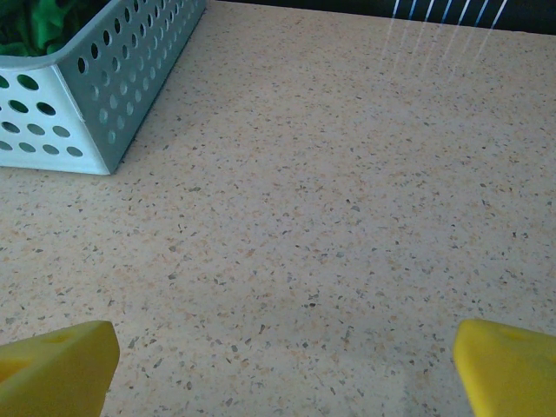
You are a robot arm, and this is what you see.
- What's the camera's distance to the point at (522, 14)? Measure in mm.
- That's 366 mm.
- Depth comparison between the point at (331, 164) and the point at (311, 88): which is farther?
- The point at (311, 88) is further.
- From where this photo was taken, how far away is the point at (148, 354)? Measure in mm.
- It's about 155 mm away.
- Estimate the distance from the camera to the point at (279, 241). Measure in mm.
- The depth is 194 mm.
